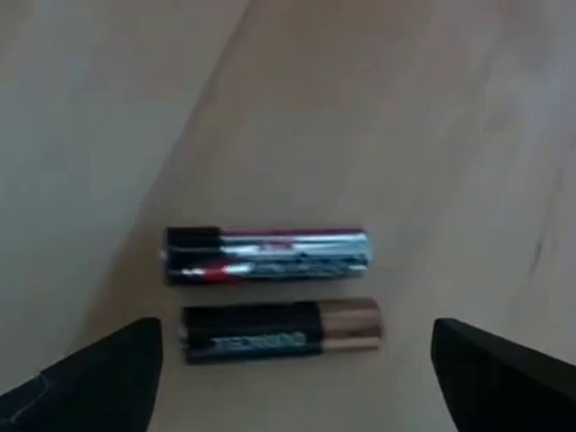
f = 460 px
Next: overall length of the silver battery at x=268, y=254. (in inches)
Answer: ~2.0 inches
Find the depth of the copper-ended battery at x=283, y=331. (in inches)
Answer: ~4.3 inches
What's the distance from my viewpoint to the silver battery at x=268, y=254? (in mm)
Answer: ~109 millimetres
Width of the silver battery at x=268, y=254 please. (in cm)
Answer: ~1.2 centimetres
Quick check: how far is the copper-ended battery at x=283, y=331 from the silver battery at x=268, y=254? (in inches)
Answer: ~0.7 inches
